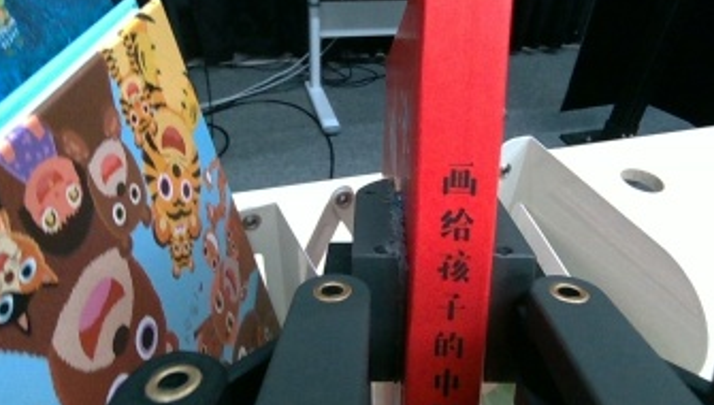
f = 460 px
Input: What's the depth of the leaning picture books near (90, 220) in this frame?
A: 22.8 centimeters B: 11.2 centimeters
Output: B
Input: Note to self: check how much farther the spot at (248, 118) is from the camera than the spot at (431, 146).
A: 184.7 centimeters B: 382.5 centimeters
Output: A
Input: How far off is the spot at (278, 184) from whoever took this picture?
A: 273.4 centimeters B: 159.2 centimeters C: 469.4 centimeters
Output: B
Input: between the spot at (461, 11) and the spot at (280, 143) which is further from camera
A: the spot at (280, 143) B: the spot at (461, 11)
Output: A
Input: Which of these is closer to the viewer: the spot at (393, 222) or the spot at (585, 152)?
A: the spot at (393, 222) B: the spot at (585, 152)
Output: A
